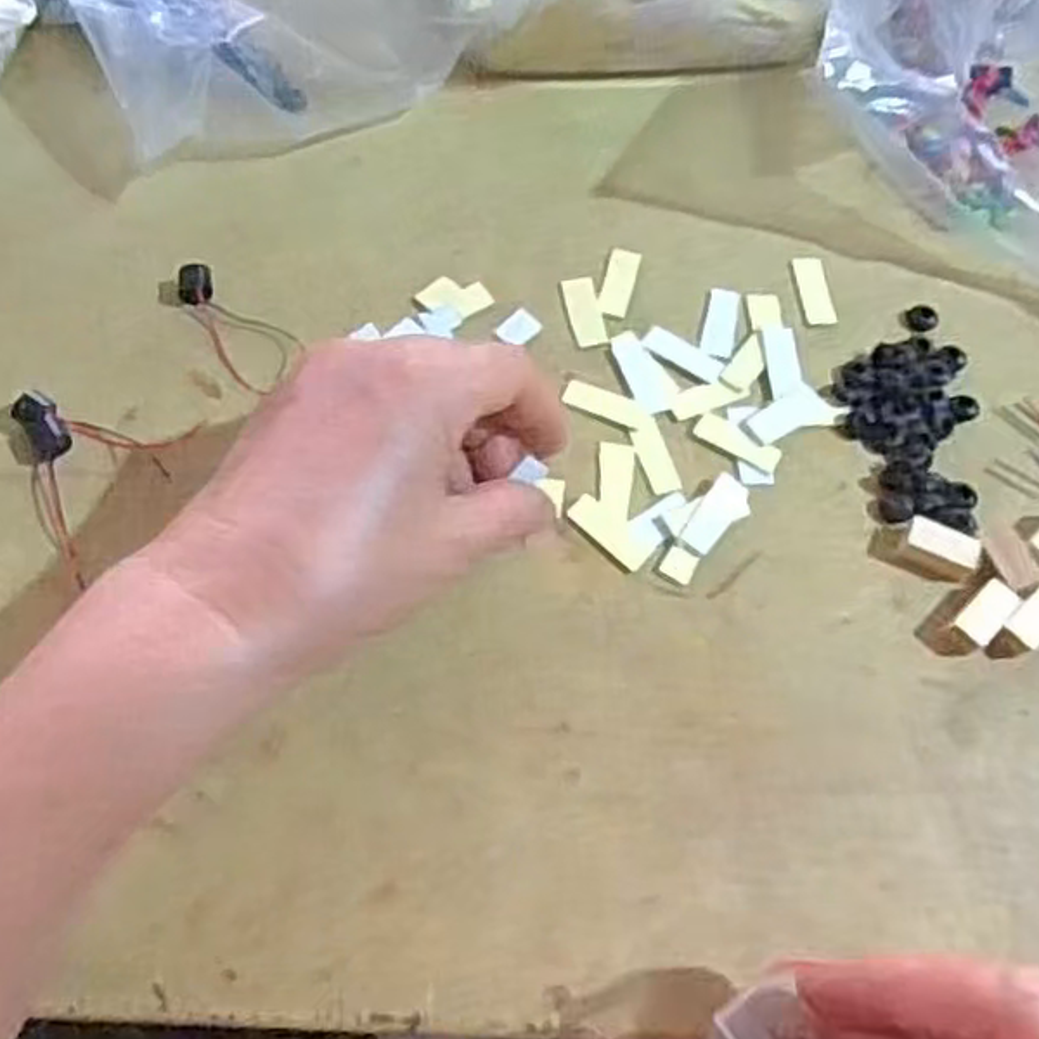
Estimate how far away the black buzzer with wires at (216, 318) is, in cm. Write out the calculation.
Opposite edges: (170, 284), (284, 377)
True size ≈ 5.1 cm
Apparent size = √((284 − 170)² + (377 − 284)²) = 147 px
Focal length ≈ 1110 px
Depth = focal length × true size ÷ apparent size = 1110 × 5.1 ÷ 147 = 38.5 cm
